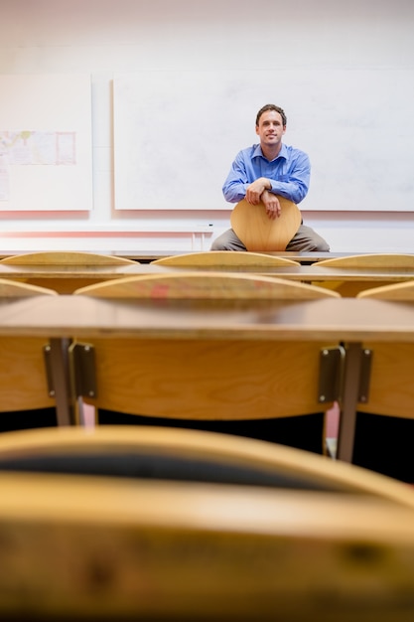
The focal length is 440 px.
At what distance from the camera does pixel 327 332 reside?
69cm

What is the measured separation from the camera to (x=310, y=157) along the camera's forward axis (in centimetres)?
449

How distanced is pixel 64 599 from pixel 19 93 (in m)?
5.19

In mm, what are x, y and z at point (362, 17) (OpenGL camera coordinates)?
(1539, 2896, -4336)

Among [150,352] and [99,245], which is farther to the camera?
[99,245]

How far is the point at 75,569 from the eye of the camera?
0.67 feet

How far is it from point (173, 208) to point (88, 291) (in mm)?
3716

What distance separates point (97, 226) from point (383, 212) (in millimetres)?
3004

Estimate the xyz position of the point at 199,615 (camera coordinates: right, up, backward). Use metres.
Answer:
(0.00, -0.15, -0.21)

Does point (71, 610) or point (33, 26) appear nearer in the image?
point (71, 610)

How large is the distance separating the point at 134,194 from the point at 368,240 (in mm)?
2503

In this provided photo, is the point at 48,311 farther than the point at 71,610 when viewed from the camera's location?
Yes

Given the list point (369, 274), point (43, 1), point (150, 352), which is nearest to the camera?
point (150, 352)

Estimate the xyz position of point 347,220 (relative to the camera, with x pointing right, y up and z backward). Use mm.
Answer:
(1477, 952, -4602)

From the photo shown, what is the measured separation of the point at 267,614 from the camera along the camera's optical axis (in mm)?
211

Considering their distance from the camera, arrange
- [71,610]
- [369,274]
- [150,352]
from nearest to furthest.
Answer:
[71,610] < [150,352] < [369,274]

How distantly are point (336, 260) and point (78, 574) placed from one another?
1.77 m

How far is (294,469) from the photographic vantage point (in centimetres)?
24

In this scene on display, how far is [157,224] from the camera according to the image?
4.64m

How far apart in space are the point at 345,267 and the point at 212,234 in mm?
2922

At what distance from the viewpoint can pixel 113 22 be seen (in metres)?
4.39

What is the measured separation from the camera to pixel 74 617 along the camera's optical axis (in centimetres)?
21

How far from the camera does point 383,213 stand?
4602mm
